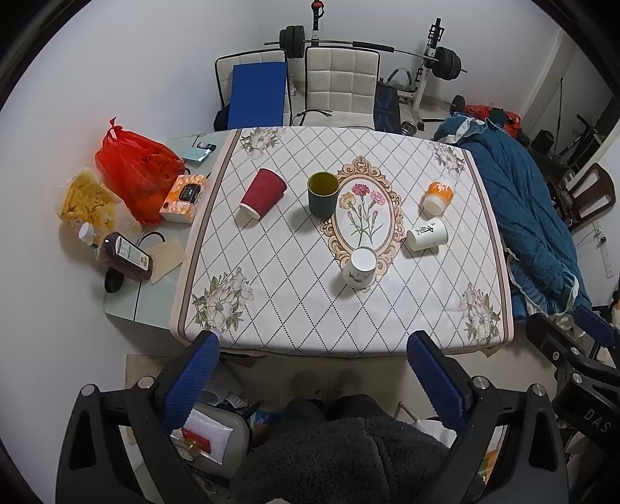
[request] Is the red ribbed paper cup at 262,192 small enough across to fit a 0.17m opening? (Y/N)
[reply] Y.
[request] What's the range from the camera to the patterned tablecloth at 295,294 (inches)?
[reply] Roughly 20.5in.
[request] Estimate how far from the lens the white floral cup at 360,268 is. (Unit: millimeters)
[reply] Roughly 447mm.
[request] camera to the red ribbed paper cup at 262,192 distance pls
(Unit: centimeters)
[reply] Roughly 54.3cm.
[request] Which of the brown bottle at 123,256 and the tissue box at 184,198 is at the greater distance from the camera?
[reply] The tissue box.
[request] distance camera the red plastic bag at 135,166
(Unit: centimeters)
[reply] Roughly 48.2cm.
